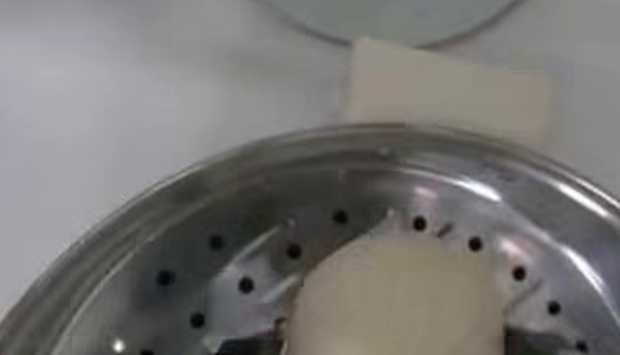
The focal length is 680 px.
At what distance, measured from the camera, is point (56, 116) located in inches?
17.55

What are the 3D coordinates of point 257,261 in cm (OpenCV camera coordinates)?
(-2.1, 3.5, 28.6)

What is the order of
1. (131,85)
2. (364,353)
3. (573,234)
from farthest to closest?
(131,85), (573,234), (364,353)

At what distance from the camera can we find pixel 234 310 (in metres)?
0.289

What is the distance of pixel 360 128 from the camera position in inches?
10.56

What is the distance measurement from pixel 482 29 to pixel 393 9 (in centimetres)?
6.3

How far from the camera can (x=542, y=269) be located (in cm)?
26.8

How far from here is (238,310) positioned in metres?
0.289

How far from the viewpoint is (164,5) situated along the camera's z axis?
1.505ft

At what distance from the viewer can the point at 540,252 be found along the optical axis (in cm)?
26.8

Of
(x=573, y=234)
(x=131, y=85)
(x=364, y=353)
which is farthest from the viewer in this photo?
(x=131, y=85)

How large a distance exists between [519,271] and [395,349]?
0.077 metres

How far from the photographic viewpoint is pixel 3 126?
1.452ft

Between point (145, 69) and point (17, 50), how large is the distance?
79 mm

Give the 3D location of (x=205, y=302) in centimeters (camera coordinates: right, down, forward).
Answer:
(-4.3, 5.2, 28.9)

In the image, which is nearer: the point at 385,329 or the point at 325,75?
the point at 385,329

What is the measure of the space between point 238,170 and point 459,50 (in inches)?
9.60

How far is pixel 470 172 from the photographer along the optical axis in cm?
26.9

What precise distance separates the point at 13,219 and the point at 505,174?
312 millimetres

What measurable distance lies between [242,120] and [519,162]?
0.233m

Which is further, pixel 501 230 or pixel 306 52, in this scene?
pixel 306 52

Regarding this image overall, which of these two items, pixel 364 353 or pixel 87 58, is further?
pixel 87 58

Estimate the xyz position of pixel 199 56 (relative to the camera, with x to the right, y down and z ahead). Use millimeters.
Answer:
(-71, -79, 457)
